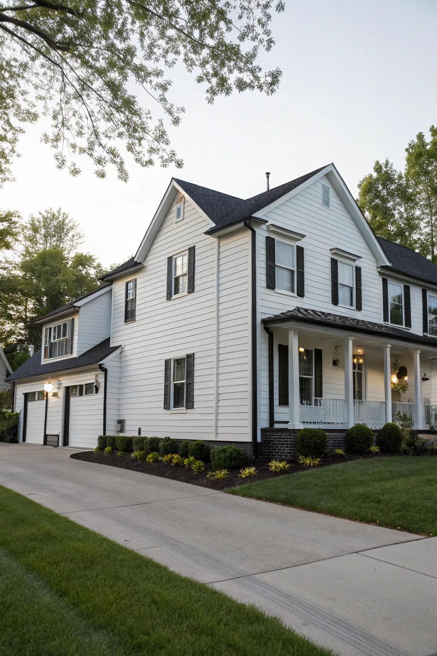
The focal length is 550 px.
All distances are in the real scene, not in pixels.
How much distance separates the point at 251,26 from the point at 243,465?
31.5 feet

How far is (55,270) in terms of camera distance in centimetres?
4375

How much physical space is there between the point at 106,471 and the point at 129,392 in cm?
525

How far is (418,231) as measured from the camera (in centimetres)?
3309

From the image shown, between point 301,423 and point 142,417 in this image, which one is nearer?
point 301,423

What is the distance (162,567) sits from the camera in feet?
18.2

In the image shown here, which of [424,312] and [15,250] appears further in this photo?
[15,250]

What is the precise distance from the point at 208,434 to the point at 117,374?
603 cm

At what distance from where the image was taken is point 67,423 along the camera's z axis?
73.8 feet

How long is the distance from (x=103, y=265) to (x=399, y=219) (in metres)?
25.9

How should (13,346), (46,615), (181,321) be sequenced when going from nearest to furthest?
(46,615)
(181,321)
(13,346)

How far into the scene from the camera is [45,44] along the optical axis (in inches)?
447

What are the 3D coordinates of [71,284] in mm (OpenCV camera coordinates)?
(-11484, -3407, 42500)

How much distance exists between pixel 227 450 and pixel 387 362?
6019 millimetres

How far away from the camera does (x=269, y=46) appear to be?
10.5 meters

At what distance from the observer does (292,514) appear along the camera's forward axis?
8.89 m

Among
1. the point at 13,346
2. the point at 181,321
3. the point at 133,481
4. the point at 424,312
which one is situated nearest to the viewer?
the point at 133,481

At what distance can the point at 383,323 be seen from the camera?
18.9 meters

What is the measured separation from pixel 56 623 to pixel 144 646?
0.73 meters

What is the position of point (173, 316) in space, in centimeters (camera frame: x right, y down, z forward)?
(-144, -38, 1756)

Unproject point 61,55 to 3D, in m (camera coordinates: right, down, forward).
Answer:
(-3.23, -5.60, 11.22)

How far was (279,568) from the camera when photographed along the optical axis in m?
5.89

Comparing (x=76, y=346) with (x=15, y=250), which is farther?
(x=15, y=250)
